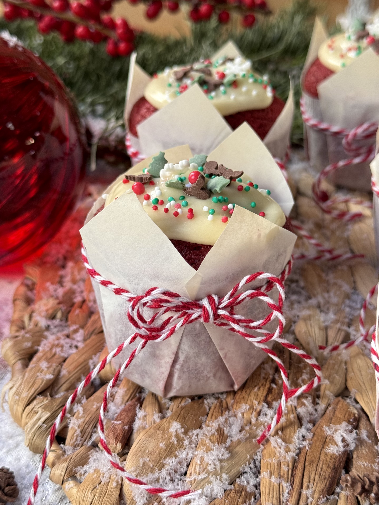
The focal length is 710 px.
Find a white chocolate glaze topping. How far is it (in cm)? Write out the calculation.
Location: (215, 85)
Opposite edges: (148, 84), (272, 88)
Span in pixels = sqrt((272 - 148)**2 + (88 - 84)**2) = 124 px
Real span ~ 5.5 cm
Depth = focal length * real span / span in pixels = 710 * 5.5 / 124 = 31.5 cm
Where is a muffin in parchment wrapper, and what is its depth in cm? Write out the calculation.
Location: (168, 268)
Opposite edges: (151, 390), (244, 123)
Span in pixels = sqrt((244 - 151)**2 + (390 - 123)**2) = 283 px
Real span ~ 9.4 cm
Depth = focal length * real span / span in pixels = 710 * 9.4 / 283 = 23.6 cm
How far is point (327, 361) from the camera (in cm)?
26.6
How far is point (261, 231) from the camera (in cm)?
22.8
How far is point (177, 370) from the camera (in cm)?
24.5
